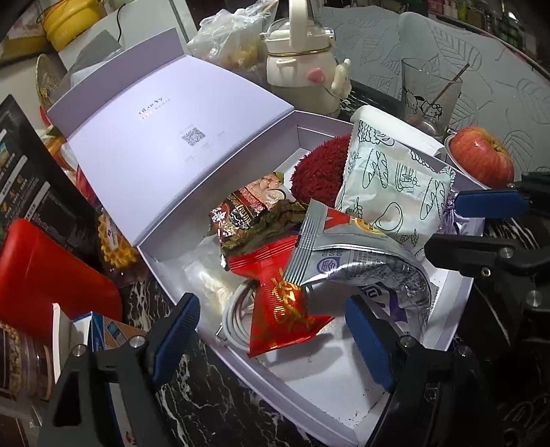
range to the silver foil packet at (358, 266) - 109 mm.
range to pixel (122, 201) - 169 mm.
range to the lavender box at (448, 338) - 85 mm.
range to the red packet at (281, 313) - 105 mm.
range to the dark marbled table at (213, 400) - 130 mm.
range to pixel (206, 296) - 142 mm.
